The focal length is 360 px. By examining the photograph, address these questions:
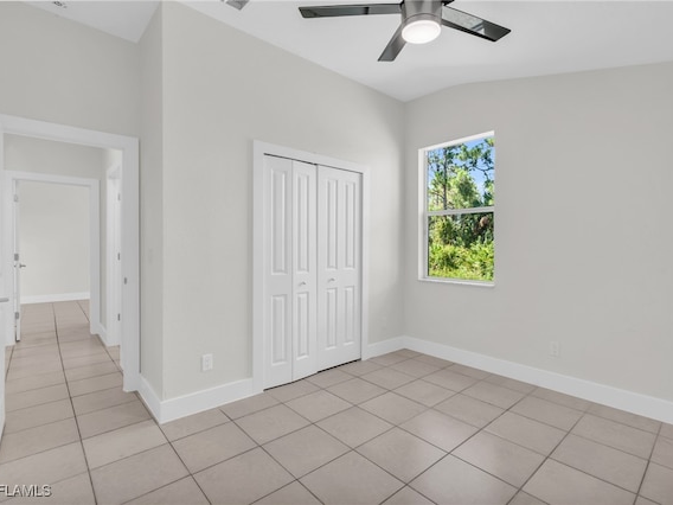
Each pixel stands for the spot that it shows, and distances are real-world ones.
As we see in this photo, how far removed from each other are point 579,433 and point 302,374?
2.23 metres

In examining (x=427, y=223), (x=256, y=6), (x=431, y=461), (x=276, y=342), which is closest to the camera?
(x=431, y=461)

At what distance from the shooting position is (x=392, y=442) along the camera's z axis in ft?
7.56

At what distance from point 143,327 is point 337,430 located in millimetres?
1823

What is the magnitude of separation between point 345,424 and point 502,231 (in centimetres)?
230

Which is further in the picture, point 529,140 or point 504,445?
point 529,140

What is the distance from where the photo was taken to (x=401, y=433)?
2418 millimetres

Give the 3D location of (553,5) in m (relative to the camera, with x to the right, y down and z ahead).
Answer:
(1.37, -1.55, 2.21)

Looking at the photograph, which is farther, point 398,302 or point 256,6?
point 398,302

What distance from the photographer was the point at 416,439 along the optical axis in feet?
7.69

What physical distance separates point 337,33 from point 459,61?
3.65 ft

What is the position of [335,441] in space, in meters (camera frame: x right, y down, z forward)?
(0.00, 1.23, 2.33)

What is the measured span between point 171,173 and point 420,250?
2.77 m

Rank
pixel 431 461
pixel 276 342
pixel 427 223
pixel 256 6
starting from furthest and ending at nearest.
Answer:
pixel 427 223
pixel 276 342
pixel 256 6
pixel 431 461

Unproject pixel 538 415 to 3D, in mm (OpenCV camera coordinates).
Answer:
(1521, 1225, 2645)

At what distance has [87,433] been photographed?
2463mm

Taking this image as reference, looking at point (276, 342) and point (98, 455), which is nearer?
point (98, 455)

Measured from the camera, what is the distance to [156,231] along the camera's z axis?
2737 millimetres

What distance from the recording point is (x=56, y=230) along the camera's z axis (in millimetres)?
8214

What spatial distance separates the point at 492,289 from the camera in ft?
11.6

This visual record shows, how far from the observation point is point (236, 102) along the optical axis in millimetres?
2957

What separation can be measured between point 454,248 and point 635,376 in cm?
191

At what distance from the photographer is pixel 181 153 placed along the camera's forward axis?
8.82ft
